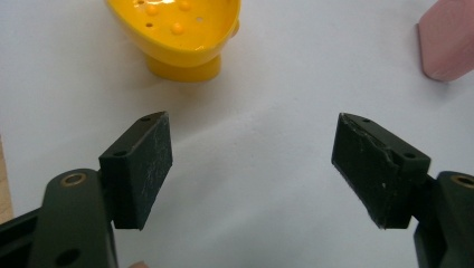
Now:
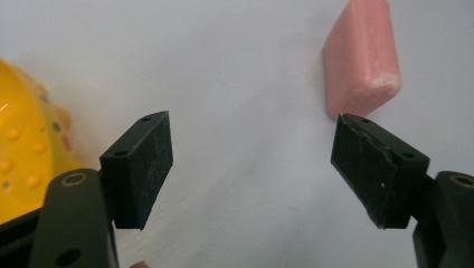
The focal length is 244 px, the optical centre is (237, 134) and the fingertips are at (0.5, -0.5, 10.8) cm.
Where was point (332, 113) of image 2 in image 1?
[429, 71]
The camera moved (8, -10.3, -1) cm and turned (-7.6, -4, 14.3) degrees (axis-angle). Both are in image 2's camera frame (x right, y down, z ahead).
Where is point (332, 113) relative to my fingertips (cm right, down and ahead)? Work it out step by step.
In image 1: (429, 71)
Lens distortion: small
Corrected for the turn = (429, 71) rotated by (7.6, 4, -14.3) degrees = (442, -24)
Parallax in y = -24 - 113 = -137 px
Pixels from centre = -24 - 134 = -158 px
Depth = (focal length * move down - pixels from centre * move ahead) / parallax = (244 * (-10.3) - (-158) * (-1)) / (-137) = (-2513.2 - 158) / (-137) = -2671.2 / (-137) = 19.5 cm
Right of the camera = (x - centre x) * depth / focal length = (332 - 237) * 19.5 / 244 = 7.6 cm
Down from the camera = (y - centre y) * depth / focal length = (113 - 134) * 19.5 / 244 = -1.7 cm
Offset = (right, down, depth) - fingertips = (7.6, -1.7, 19.5) - (0.5, -0.5, 10.8) = (7.1, -1.2, 8.7) cm
Between the fingers? no
